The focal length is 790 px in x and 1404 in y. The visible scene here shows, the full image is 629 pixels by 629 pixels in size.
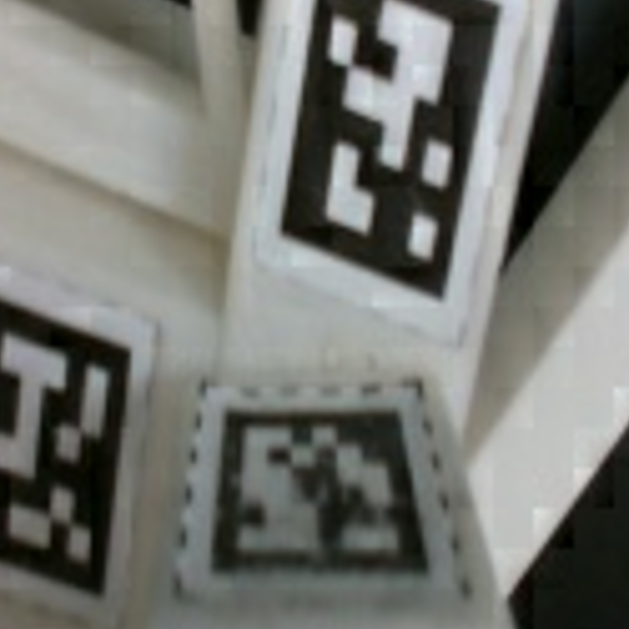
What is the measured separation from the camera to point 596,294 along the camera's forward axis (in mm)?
174

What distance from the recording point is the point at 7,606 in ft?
0.33

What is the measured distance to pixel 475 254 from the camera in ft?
0.32

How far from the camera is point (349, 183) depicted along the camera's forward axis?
0.09 m

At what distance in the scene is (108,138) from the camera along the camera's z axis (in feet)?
0.32

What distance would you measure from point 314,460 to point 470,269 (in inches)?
1.11

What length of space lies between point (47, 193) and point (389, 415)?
45 millimetres

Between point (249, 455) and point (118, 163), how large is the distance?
3.3 cm

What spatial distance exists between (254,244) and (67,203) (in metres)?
0.02

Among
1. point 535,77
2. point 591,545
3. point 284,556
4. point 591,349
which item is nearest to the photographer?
point 284,556

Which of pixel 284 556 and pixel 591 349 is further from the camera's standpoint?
pixel 591 349

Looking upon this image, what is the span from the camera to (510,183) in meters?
0.10

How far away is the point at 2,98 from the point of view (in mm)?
95

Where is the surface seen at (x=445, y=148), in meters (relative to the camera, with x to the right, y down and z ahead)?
(0.015, -0.011, 0.093)

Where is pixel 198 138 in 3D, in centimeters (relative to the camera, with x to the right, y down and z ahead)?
(-1.4, -1.2, 9.9)

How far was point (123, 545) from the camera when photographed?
0.330ft

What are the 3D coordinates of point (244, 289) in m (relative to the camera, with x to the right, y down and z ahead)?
(-0.008, -0.002, 0.094)

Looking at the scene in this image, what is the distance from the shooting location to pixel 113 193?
3.94 inches

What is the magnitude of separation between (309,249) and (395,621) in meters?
0.03

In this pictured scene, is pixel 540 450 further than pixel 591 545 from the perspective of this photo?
No

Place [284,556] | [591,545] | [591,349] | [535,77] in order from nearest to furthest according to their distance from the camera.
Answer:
1. [284,556]
2. [535,77]
3. [591,349]
4. [591,545]

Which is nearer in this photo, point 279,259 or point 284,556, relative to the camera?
point 284,556
